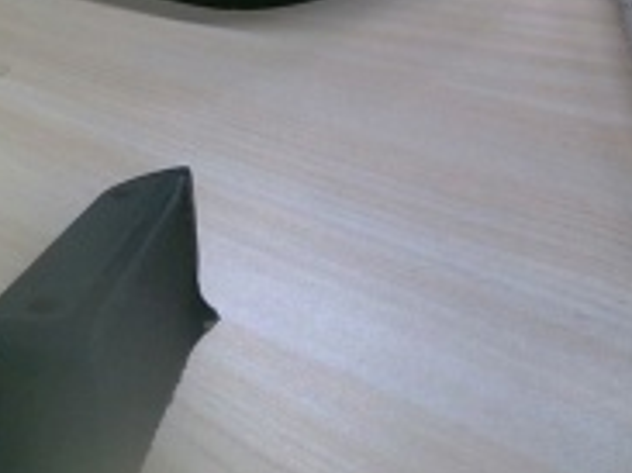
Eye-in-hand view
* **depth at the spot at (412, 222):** 17.8 cm
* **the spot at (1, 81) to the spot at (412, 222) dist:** 15.6 cm
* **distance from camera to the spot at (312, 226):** 18.7 cm
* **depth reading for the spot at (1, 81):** 25.4 cm
